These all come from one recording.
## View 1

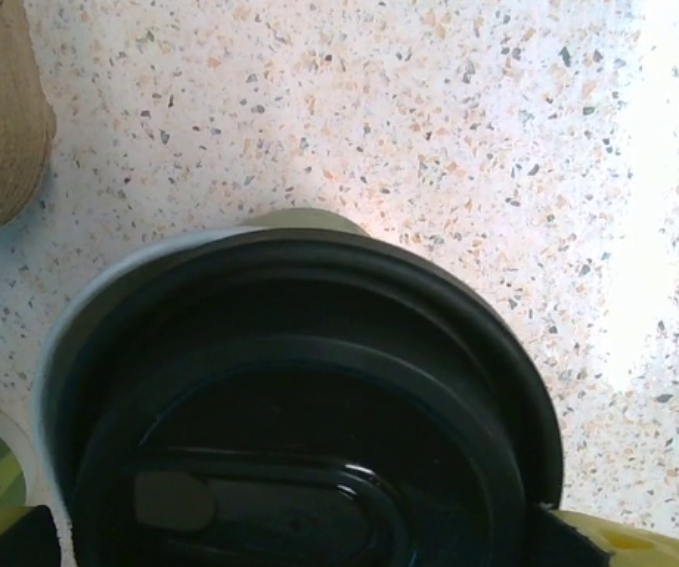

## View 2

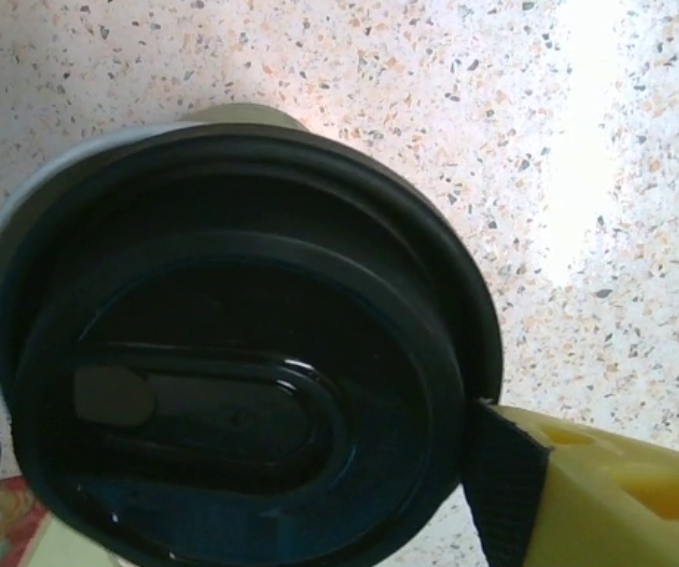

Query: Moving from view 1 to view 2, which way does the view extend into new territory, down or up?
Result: down
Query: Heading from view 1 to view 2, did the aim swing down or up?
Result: down
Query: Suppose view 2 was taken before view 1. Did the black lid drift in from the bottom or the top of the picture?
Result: the top
